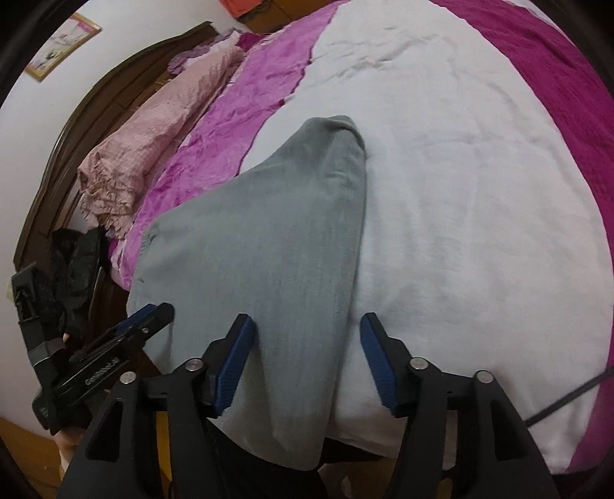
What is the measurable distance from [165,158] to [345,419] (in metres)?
0.717

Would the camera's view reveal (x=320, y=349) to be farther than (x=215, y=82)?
No

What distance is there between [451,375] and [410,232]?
0.066 meters

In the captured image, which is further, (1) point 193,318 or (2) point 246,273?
(1) point 193,318

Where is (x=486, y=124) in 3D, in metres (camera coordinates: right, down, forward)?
(0.109, -0.081, 0.095)

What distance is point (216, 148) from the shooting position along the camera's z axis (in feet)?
1.092

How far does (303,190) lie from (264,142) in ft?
0.407

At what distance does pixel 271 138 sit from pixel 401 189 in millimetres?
167

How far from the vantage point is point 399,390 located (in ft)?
0.207

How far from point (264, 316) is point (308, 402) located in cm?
4.9

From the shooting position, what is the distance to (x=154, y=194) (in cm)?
43.4

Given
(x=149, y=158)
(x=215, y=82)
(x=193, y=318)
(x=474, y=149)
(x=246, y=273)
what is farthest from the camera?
(x=215, y=82)

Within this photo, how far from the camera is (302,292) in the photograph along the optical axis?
0.115 meters

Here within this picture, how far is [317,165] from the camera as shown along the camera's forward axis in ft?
0.481

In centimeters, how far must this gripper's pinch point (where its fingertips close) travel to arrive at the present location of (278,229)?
5.8

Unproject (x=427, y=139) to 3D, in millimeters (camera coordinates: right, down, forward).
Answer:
(73, -72, 116)

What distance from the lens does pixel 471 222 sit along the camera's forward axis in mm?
86

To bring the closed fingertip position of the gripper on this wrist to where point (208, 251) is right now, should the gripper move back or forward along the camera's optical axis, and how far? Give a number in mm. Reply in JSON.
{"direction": "forward", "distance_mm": 38}

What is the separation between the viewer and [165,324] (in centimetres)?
17.4

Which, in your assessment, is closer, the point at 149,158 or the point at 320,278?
the point at 320,278

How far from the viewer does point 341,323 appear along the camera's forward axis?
101 millimetres

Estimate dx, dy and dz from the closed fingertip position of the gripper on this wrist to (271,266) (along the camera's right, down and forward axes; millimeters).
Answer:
(-21, -32, 2)

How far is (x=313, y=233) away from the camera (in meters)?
0.127

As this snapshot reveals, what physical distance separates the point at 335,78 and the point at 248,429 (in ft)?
1.115

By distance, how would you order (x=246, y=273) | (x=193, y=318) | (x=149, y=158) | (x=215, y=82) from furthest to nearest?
(x=215, y=82)
(x=149, y=158)
(x=193, y=318)
(x=246, y=273)

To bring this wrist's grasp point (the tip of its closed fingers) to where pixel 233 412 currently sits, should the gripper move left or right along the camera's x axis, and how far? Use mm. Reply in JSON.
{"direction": "left", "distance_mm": 42}

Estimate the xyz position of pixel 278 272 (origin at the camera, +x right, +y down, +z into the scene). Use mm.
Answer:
(-16, 8, 127)
